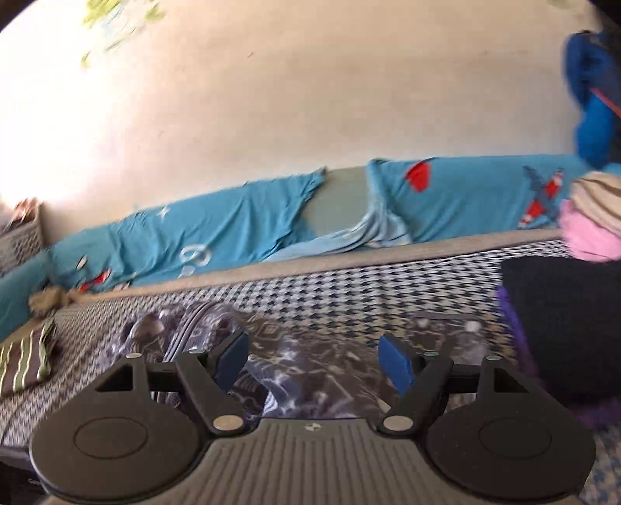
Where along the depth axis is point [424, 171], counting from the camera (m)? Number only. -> 0.497
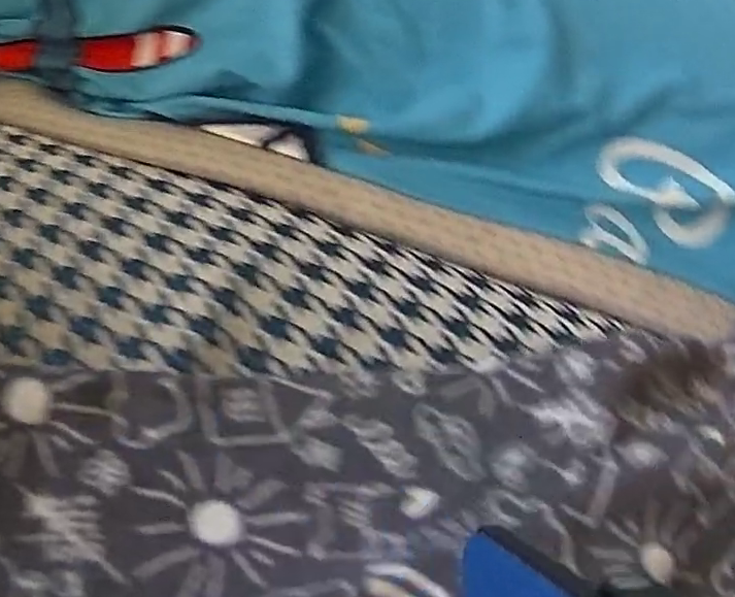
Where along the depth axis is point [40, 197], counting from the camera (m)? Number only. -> 0.369
